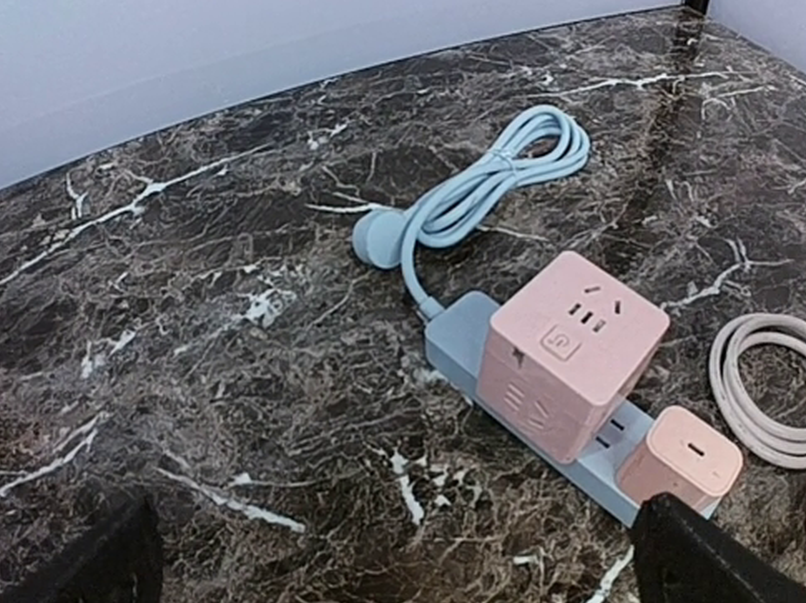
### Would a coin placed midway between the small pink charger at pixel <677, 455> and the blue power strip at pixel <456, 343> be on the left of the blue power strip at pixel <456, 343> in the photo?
No.

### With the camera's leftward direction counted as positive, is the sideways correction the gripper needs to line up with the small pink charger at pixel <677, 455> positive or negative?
Negative.

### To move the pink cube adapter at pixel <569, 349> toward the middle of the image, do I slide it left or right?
Left.

